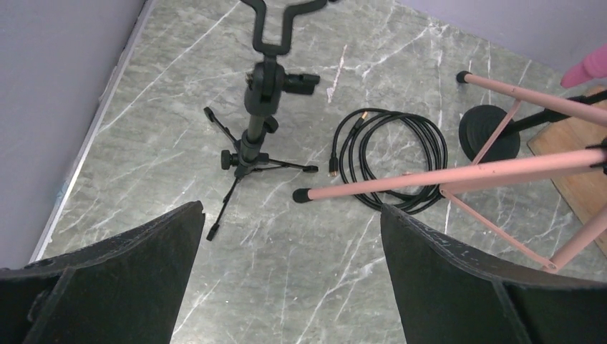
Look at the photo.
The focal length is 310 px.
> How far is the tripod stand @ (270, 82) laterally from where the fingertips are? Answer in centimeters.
1.1 left
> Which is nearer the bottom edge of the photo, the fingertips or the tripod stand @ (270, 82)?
the fingertips
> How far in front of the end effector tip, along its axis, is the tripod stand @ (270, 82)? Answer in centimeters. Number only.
5.7
